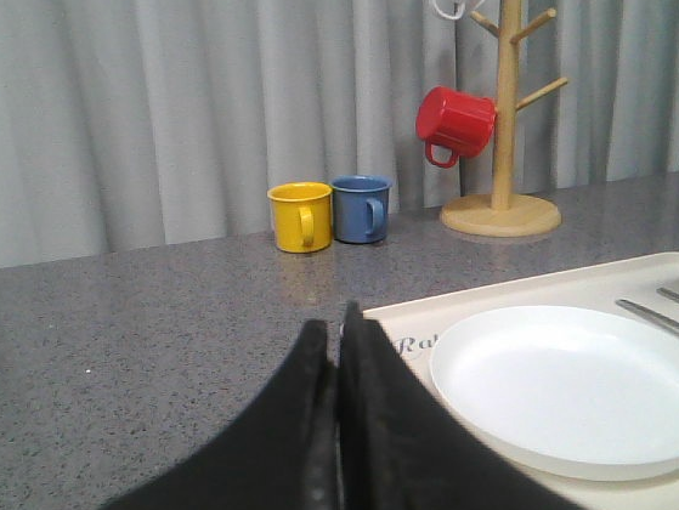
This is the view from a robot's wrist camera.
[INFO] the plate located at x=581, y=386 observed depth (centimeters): 41.5
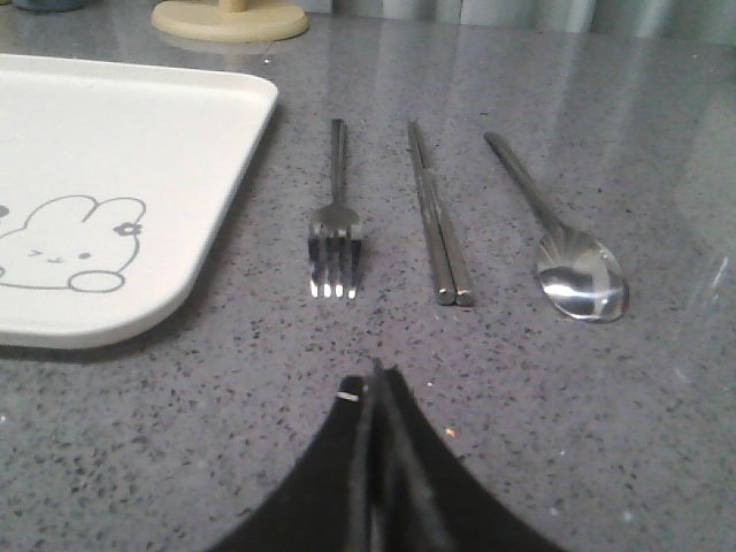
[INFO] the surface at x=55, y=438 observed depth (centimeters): 16.3
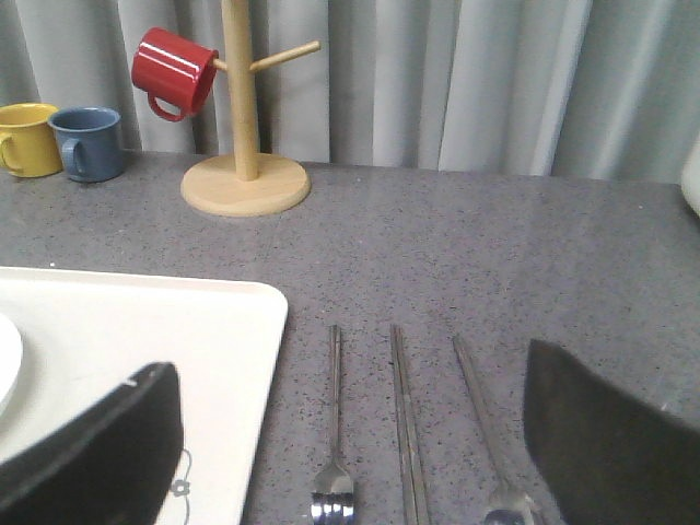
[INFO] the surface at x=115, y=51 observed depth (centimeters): 67.7
